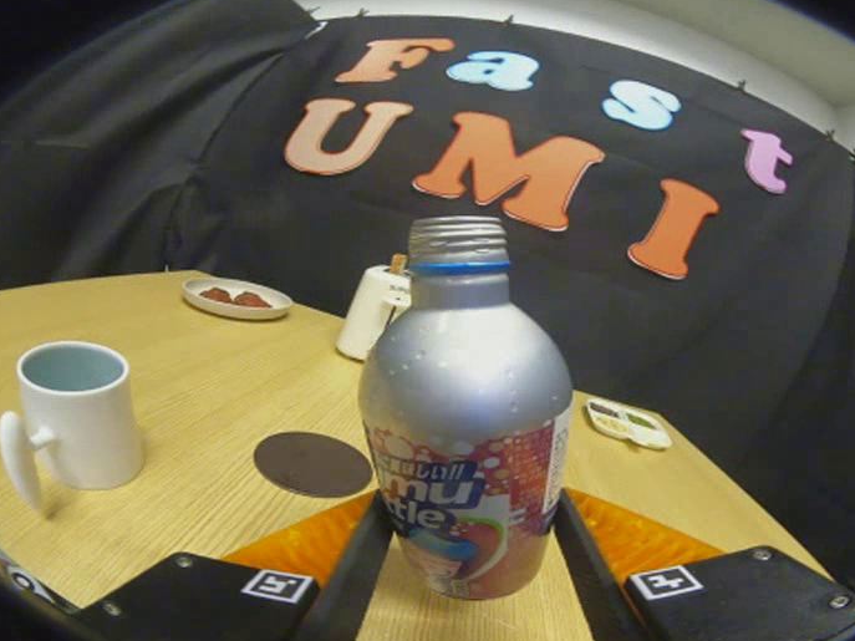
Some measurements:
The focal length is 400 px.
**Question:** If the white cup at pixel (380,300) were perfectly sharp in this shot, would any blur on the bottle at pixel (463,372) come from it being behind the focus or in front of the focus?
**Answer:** in front of the focus

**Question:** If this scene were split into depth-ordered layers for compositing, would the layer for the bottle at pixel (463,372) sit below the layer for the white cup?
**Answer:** no

